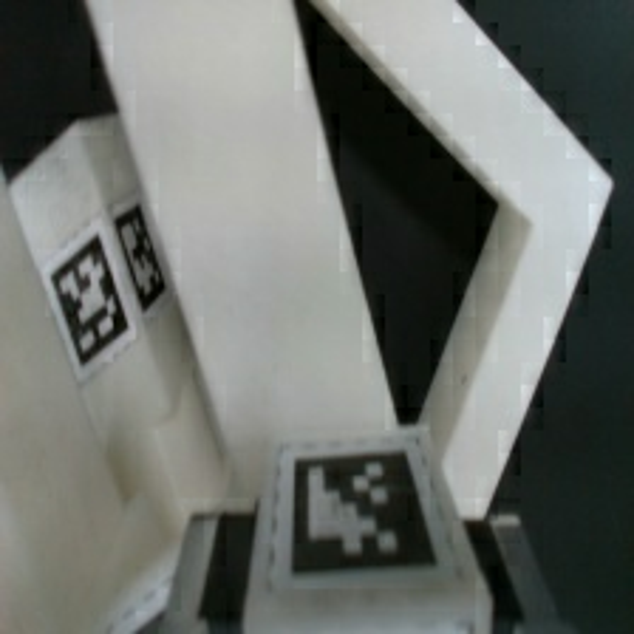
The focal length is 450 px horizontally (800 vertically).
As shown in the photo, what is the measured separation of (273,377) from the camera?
0.093 metres

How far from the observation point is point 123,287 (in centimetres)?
13.1

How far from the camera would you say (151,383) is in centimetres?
13.5

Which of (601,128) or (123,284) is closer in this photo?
(123,284)

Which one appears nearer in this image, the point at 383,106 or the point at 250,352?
the point at 250,352

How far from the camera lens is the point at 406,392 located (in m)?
0.189

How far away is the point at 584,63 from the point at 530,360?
2.76 inches

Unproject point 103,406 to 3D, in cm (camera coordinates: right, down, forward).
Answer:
(-6.6, 1.6, 13.5)

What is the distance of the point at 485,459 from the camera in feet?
0.527

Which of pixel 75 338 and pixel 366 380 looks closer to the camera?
pixel 366 380

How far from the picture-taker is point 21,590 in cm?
9.2

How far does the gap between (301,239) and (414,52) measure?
2.83 inches

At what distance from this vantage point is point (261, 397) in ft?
0.307

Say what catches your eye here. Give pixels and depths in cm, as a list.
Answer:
- tagged panel (100, 284): 13.1 cm

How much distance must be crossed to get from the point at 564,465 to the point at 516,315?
6.7 centimetres

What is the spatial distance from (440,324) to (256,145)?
11.8cm

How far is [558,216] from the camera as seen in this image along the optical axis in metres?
0.150

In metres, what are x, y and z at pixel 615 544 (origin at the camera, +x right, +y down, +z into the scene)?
(0.132, 0.059, 0.200)
